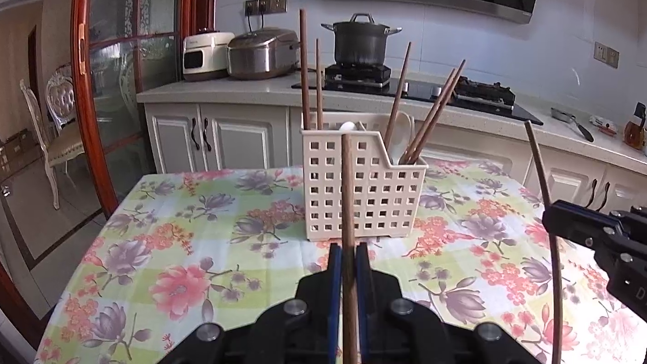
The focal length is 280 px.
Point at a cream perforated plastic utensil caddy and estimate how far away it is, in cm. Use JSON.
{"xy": [386, 190], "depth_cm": 33.9}
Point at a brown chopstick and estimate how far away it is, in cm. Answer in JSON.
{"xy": [320, 121], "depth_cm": 35.0}
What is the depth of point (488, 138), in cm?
71.4
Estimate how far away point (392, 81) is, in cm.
108.0
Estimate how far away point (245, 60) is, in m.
0.998
